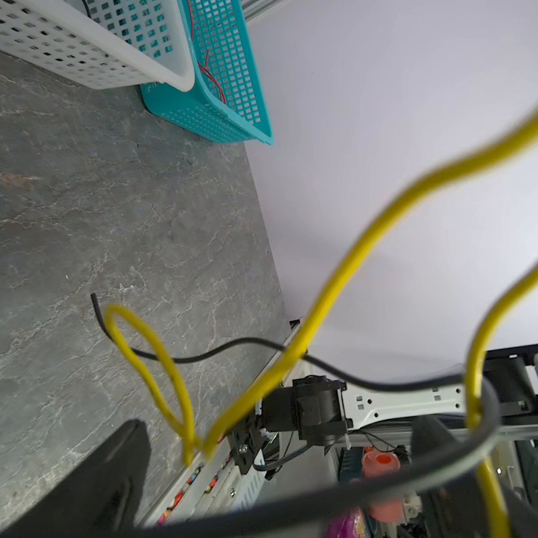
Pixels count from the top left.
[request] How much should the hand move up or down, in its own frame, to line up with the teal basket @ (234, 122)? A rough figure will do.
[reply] 7 cm up
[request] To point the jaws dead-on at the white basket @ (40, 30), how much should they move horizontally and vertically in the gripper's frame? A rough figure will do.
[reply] 17 cm left, 13 cm up
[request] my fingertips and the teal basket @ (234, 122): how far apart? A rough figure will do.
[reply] about 40 cm
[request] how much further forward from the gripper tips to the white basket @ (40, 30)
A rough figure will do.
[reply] about 21 cm
